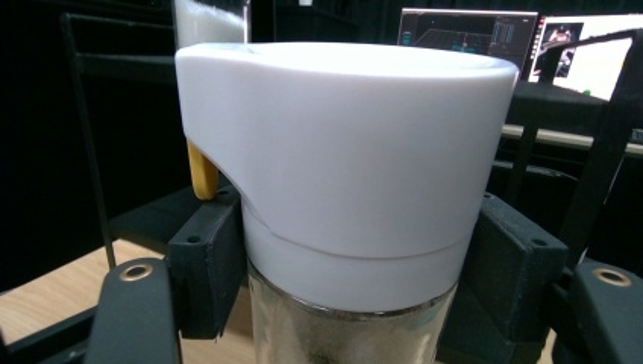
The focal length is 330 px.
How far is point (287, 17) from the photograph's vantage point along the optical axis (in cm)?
177.2

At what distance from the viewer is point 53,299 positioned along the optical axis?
38.8cm

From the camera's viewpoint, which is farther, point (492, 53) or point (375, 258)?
point (492, 53)

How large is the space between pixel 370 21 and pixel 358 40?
14.0 centimetres

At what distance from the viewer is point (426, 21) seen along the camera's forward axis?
1.857 m

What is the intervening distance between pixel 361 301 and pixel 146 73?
25.5 centimetres

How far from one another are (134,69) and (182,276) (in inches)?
9.61

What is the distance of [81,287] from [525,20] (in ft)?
6.824

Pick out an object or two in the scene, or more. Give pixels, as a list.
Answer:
- wide white lid [341, 143]

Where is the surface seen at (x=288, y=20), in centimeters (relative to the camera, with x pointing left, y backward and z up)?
(17.3, -177.7, 87.3)

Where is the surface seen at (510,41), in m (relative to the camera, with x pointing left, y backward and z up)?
(-0.997, -1.724, 0.738)

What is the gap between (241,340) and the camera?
0.351 m

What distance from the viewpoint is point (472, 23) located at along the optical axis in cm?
177.0

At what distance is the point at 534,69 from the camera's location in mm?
1703

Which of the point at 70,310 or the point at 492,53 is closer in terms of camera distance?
the point at 70,310

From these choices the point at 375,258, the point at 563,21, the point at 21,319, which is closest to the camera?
the point at 375,258

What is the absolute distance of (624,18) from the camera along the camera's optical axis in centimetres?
143.7

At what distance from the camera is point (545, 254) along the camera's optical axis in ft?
0.212
